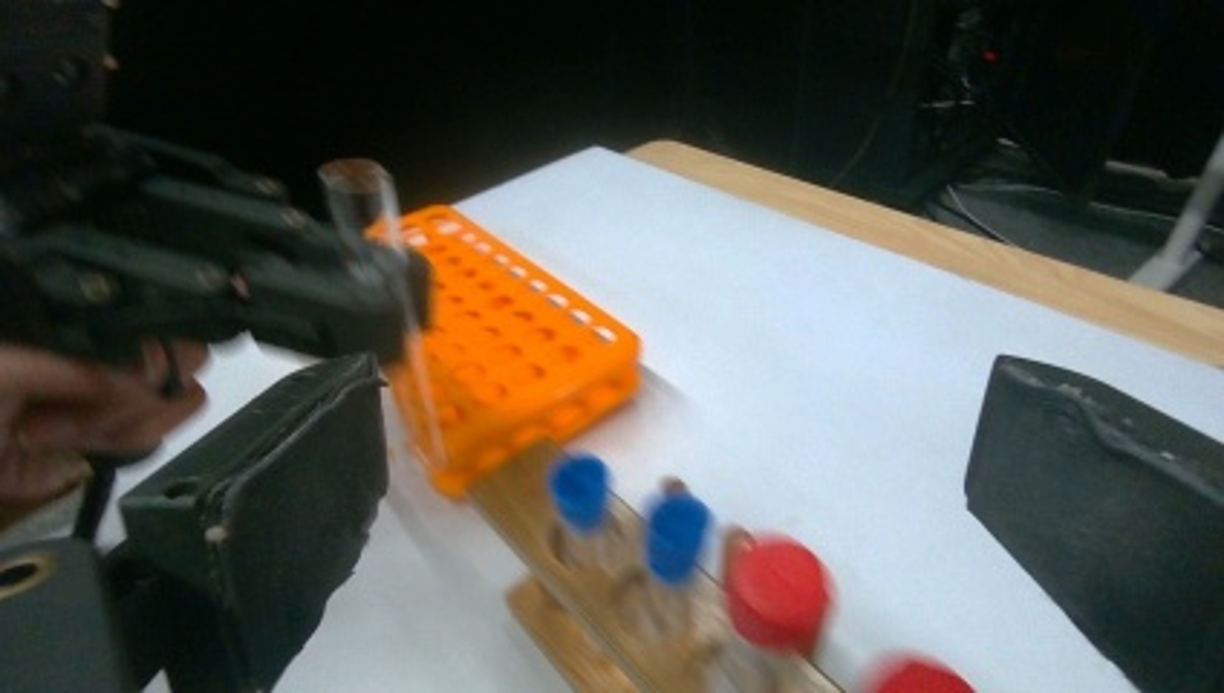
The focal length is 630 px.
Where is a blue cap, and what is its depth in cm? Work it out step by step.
Position in the image: (578, 474)
Edge pixels: (578, 457), (578, 529)
Size in pixels = 529 − 457 = 72 px
Actual size ≈ 1.9 cm
Distance = focal length × actual size ÷ size in pixels = 630 × 1.9 ÷ 72 = 16.6 cm
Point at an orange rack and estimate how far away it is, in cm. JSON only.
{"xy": [529, 353], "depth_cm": 33.0}
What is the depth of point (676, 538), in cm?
14.3
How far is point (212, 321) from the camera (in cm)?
15.6
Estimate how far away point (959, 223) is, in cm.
167.6
